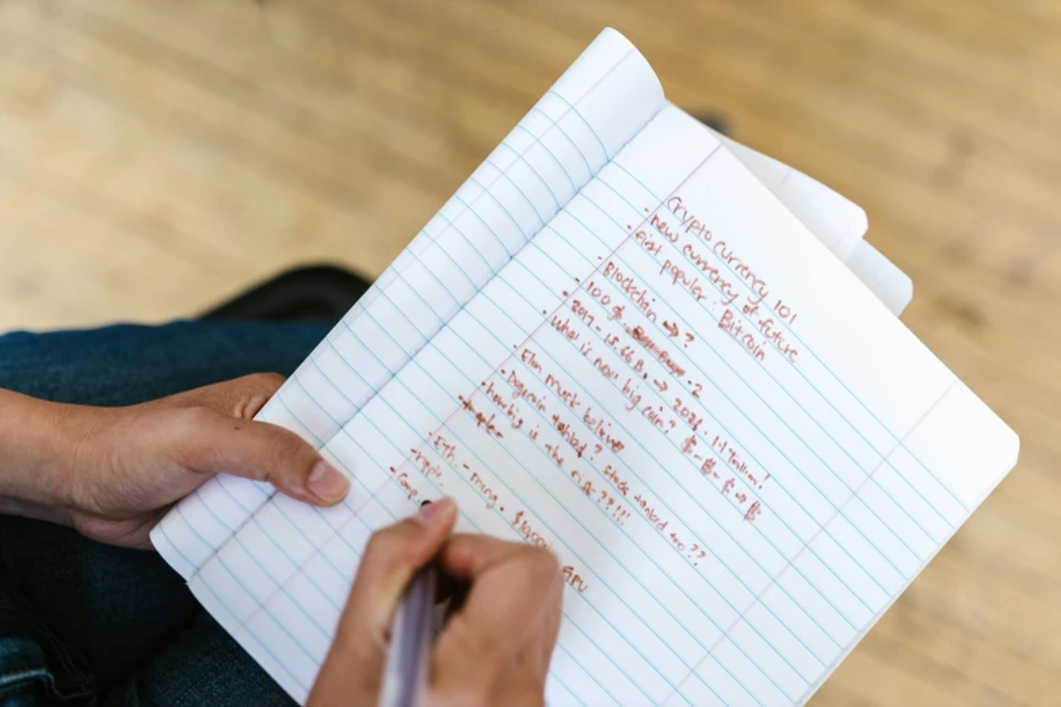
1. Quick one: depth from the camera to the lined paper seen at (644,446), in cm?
The estimated depth of the lined paper seen at (644,446) from the camera is 35.3 centimeters.
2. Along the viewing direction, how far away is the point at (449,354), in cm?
Seen from the camera, the point at (449,354) lies at a depth of 36.0 centimeters.
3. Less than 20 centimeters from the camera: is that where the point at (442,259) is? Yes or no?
no
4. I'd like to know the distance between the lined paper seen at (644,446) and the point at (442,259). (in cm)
The distance of the lined paper seen at (644,446) from the point at (442,259) is about 10.2 centimeters.
